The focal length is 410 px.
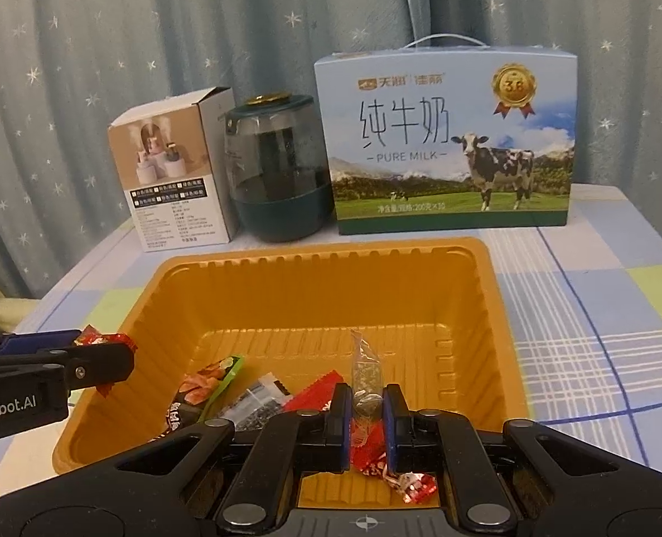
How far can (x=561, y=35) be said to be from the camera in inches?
18.77

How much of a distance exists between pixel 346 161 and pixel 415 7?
0.818 ft

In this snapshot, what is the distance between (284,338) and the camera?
34.1 centimetres

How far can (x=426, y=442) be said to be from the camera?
88 millimetres

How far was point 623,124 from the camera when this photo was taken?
512 mm

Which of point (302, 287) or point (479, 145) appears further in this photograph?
point (479, 145)

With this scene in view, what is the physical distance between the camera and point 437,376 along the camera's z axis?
0.283 meters

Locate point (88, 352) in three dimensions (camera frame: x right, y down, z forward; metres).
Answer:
(-0.102, 0.033, 0.150)

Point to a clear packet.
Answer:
[365,383]

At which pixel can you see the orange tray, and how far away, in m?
[310, 265], 0.321 m

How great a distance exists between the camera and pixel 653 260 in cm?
35.0

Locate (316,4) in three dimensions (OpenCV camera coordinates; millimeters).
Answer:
(-31, -410, 553)

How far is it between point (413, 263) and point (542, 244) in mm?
196

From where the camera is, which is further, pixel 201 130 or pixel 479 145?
pixel 201 130

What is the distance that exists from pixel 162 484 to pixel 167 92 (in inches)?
27.84

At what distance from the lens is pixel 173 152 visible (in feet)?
1.503

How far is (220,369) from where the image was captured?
29.2 centimetres

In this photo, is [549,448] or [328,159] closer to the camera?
[549,448]

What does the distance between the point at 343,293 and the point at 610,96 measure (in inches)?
20.77
